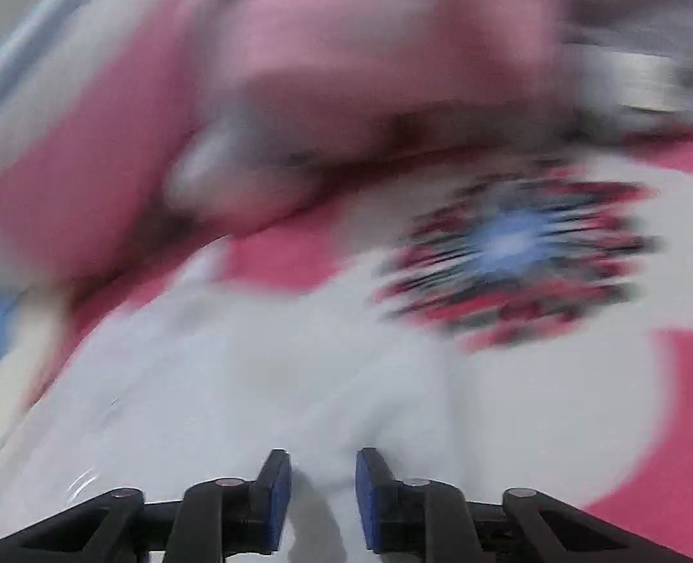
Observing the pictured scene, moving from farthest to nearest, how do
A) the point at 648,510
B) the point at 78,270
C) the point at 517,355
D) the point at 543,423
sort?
the point at 78,270 > the point at 517,355 > the point at 543,423 > the point at 648,510

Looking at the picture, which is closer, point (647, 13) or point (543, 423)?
point (543, 423)

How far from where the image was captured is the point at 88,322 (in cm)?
46.7

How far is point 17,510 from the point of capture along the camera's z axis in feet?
0.798

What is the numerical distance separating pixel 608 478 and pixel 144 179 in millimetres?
389

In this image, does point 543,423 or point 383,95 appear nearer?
point 543,423

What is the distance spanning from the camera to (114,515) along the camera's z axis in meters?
0.072

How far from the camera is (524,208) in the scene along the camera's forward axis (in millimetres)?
220

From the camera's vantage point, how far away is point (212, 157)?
318 millimetres

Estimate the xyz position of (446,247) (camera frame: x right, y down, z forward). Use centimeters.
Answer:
(4.8, -1.7, 23.2)

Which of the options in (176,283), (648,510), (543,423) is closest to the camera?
(648,510)

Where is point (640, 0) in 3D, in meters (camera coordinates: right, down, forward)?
(0.155, -0.155, 0.190)

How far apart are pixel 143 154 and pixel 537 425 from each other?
0.351 m

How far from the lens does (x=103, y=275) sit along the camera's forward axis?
0.467 metres

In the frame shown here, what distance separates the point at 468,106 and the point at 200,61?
224 mm

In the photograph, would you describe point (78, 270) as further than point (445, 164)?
Yes

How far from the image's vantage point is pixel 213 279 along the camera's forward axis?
1.037 ft

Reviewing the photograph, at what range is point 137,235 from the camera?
437 mm

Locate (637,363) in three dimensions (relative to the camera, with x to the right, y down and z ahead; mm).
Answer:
(93, 23, 133)

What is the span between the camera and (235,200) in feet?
1.076

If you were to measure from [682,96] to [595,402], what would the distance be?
17.2 cm

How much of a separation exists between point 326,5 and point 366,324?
14.9cm

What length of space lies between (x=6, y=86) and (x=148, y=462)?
34.8cm
